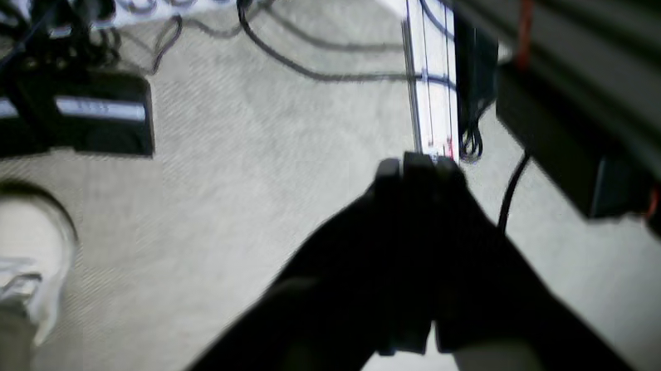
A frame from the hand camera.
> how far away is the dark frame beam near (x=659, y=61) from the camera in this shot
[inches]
5.7
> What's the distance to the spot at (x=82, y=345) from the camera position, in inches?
36.3
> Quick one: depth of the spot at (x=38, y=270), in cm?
73.9
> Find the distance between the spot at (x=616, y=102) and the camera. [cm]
16.9
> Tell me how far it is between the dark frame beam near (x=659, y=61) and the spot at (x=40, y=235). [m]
0.783
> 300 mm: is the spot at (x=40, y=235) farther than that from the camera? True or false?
true
